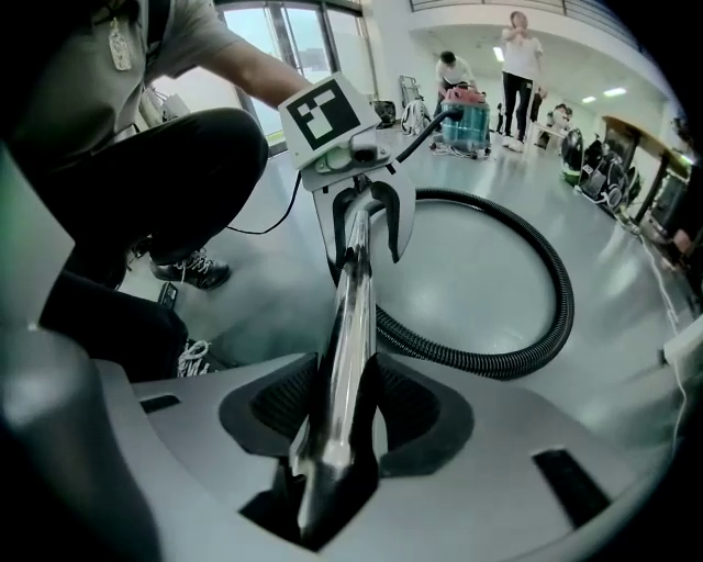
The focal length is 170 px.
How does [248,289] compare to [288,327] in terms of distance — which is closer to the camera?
[288,327]

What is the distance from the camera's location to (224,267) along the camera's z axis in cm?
41.9

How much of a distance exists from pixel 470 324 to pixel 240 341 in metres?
0.43

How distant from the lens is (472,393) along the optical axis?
0.05 meters

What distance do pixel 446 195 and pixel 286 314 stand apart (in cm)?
58.2

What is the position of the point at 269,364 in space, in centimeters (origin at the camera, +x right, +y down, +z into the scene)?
(-4.4, 5.1, 8.2)

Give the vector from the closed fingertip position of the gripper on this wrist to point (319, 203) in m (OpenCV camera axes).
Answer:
(-0.025, -0.135, 0.074)

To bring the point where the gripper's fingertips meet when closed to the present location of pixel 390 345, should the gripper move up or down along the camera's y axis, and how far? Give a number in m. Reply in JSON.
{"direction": "down", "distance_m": 0.048}

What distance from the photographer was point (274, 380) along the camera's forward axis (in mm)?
67

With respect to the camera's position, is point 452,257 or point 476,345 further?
point 452,257

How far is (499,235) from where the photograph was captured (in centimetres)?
34.4

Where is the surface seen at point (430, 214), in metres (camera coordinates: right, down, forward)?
(0.243, -0.176, 0.439)

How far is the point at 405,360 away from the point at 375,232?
1.223 ft

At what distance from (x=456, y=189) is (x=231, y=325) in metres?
0.83

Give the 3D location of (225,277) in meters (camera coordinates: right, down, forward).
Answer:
(-0.349, 0.008, 0.414)

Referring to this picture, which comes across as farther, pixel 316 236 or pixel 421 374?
pixel 316 236

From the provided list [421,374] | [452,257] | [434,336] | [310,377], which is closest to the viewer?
[421,374]

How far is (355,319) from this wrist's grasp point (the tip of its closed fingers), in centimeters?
2.7

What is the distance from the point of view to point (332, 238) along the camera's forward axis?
19.4 cm

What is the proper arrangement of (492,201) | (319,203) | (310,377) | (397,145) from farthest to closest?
(397,145) > (492,201) > (319,203) > (310,377)

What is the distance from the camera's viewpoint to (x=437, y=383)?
0.203 ft

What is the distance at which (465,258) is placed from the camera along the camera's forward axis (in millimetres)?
321

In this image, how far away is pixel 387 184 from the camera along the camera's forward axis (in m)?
0.17

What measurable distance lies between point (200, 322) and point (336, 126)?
1.615 feet

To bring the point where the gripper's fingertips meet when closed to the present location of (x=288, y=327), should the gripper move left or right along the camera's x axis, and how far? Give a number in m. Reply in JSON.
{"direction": "left", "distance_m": 0.101}

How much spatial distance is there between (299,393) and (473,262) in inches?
15.42

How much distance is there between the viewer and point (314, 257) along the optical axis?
39.8 cm
